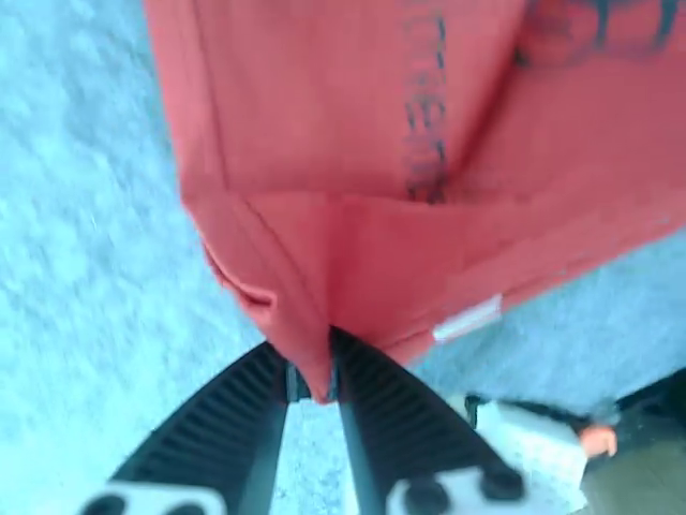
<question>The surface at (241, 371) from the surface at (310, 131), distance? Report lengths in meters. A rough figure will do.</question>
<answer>The distance is about 0.08 m.</answer>
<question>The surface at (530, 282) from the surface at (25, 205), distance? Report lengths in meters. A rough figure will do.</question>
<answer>The distance is about 0.19 m.</answer>
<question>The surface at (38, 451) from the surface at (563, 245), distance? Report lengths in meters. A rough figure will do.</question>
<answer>The distance is about 0.25 m.</answer>
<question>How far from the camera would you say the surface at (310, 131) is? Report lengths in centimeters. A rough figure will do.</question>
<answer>Maybe 15 cm.</answer>
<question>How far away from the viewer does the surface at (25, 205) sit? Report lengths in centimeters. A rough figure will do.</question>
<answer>It's roughly 17 cm from the lens.</answer>
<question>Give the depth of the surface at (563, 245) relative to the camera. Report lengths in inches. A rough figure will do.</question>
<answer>Looks like 7 in.</answer>
